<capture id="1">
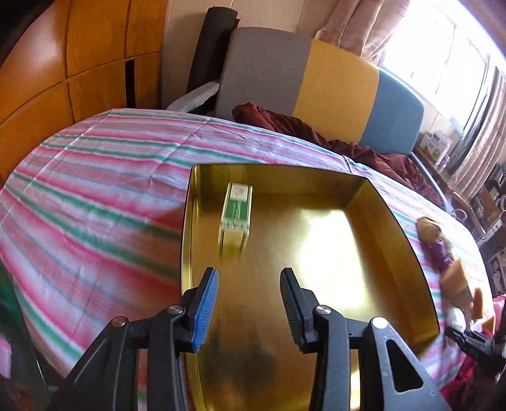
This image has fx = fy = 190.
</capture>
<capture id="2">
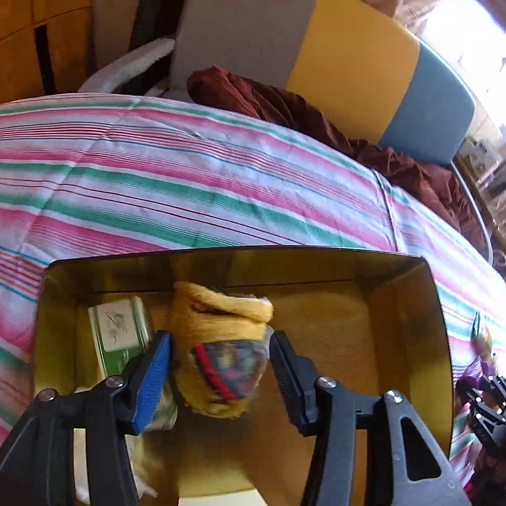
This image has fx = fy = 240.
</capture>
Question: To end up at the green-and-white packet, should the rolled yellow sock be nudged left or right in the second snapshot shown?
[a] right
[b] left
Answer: b

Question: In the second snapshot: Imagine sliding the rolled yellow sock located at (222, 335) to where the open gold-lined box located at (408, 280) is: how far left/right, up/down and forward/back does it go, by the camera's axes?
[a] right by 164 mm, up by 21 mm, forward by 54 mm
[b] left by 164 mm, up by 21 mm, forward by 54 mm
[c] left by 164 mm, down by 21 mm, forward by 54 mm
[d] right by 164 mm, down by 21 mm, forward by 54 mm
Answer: a

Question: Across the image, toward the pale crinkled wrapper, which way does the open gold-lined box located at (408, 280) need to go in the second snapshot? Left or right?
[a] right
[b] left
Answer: b

